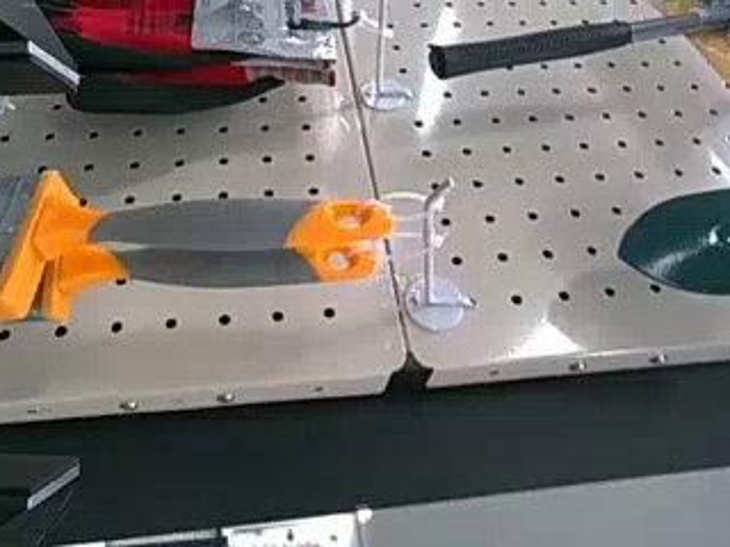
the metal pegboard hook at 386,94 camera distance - 37.0 centimeters
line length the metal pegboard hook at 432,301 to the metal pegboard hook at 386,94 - 17.6 centimeters
